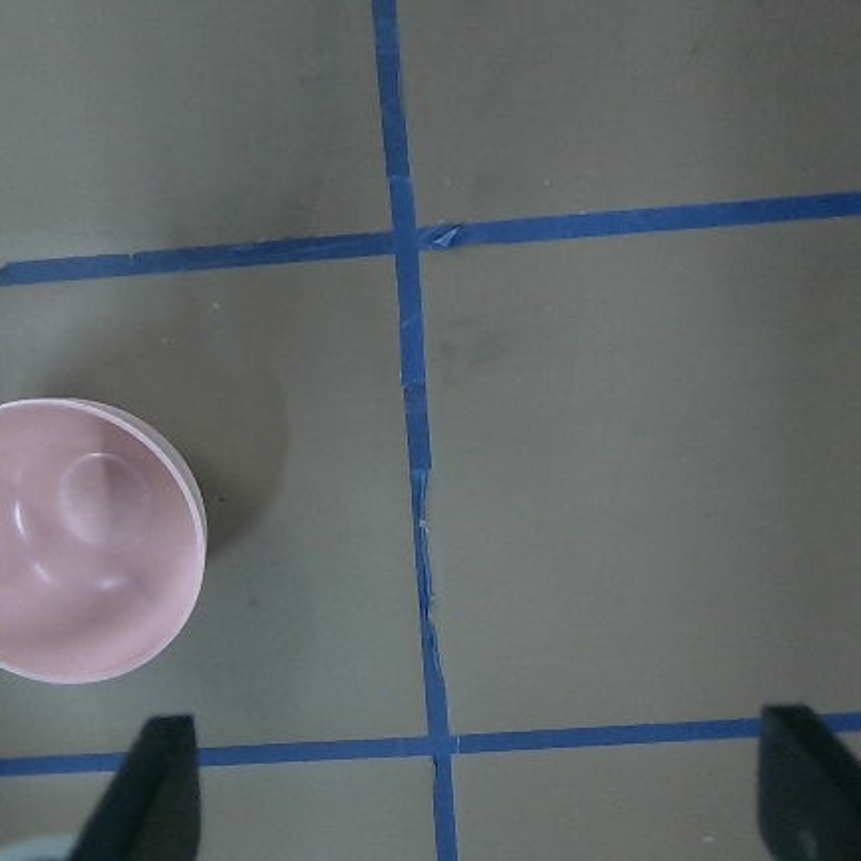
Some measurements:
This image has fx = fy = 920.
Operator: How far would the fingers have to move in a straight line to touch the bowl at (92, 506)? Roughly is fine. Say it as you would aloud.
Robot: three hundred six millimetres
